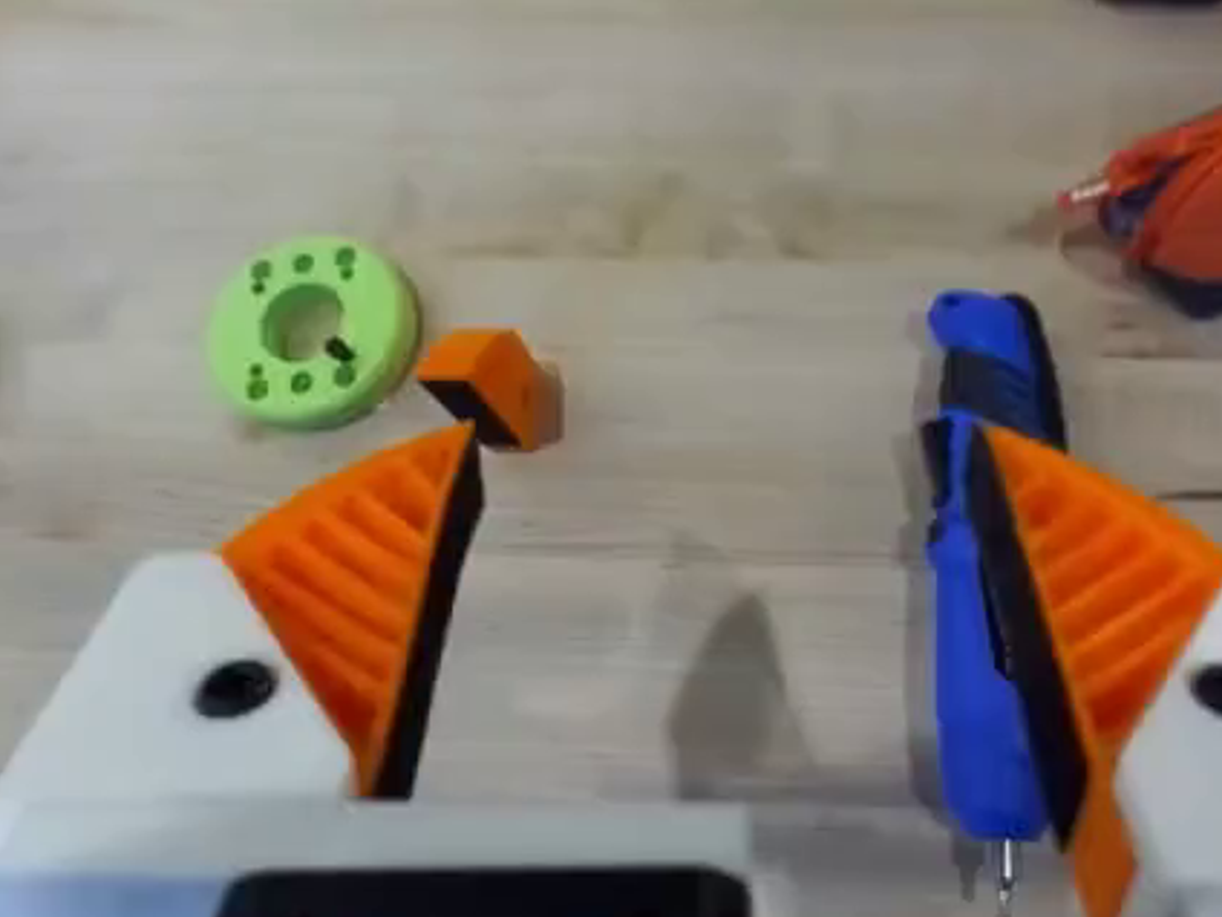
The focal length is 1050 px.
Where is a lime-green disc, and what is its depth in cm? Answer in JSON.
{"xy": [312, 330], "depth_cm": 47.5}
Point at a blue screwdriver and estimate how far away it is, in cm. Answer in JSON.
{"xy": [984, 327], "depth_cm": 41.4}
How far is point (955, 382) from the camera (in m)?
0.412
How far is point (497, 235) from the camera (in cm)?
48.7
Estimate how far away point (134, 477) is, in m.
0.460
